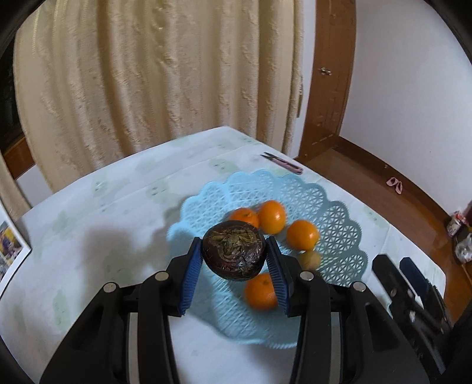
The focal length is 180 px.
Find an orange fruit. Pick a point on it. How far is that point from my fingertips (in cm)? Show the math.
Where the fingertips would meet: at (233, 242), depth ~ 13.1 cm
Orange fruit: at (271, 212), depth ~ 22.1 cm
Ahead = object depth - fingertip depth = 22.1 - 13.1 = 9.0 cm
Right of the fingertips ~ 4.6 cm
Down from the fingertips ~ -1.3 cm
Straight-line distance = sqrt(ahead**2 + right**2 + down**2) = sqrt(9.0**2 + 4.6**2 + (-1.3)**2) = 10.2 cm
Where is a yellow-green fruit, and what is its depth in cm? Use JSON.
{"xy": [310, 259], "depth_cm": 18.3}
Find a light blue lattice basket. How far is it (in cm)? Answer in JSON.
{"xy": [218, 303], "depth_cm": 15.0}
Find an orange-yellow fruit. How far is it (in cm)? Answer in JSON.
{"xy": [302, 234], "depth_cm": 20.0}
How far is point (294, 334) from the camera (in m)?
0.107
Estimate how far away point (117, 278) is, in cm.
17.9
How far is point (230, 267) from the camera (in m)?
0.099
